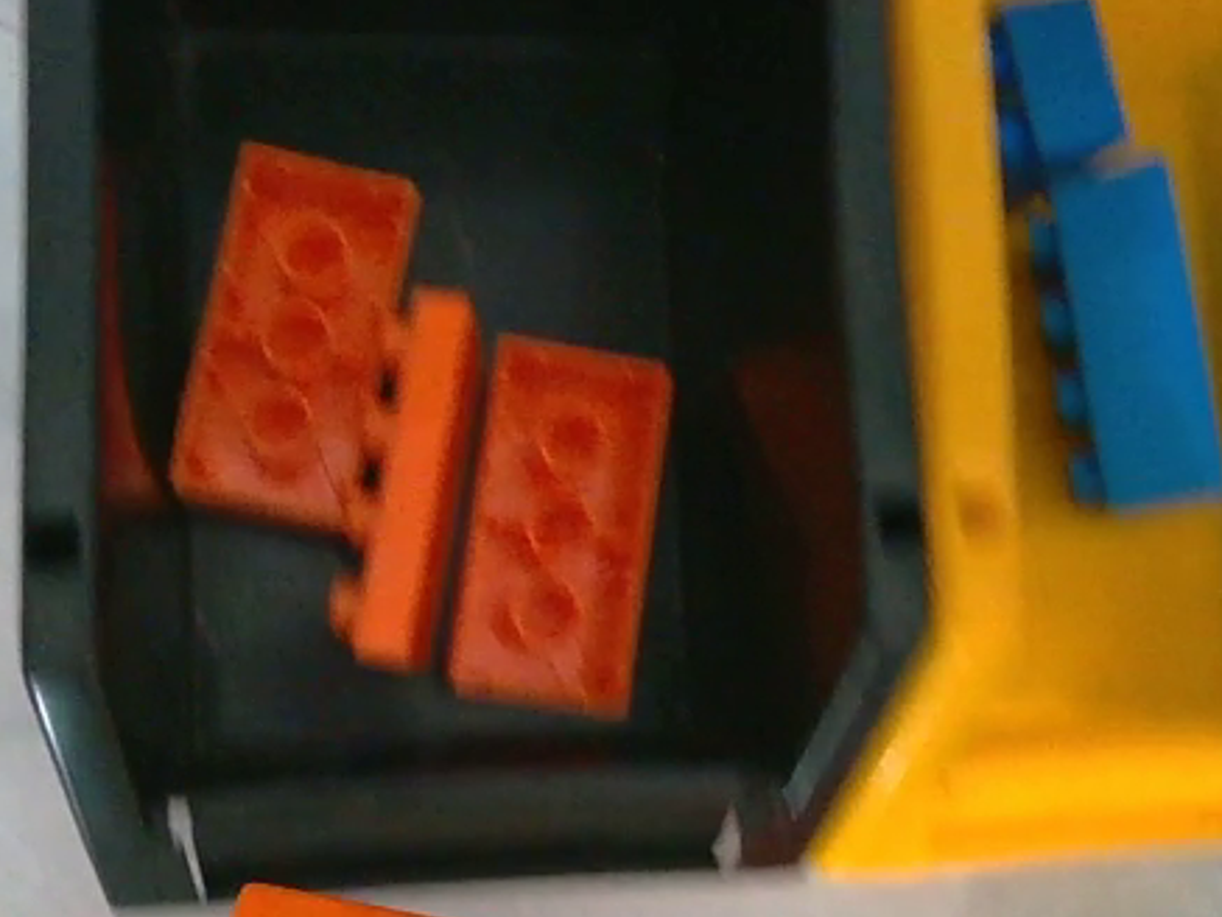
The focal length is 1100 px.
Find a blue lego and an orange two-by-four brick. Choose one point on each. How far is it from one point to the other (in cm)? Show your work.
Blue lego: at (1105, 239), depth ≈ 20.3 cm
Orange two-by-four brick: at (317, 239), depth ≈ 19.8 cm
Gap across the image ≈ 14.7 cm
Depth gap = 20.3 − 19.8 = 0.5 cm
Distance = √(gap across the image² + depth gap²) = √(14.7² + 0.5²) = 14.7 cm
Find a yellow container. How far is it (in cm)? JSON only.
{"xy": [1131, 683], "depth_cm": 23.0}
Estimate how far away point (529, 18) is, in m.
0.219
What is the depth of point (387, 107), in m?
0.223
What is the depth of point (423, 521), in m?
0.184
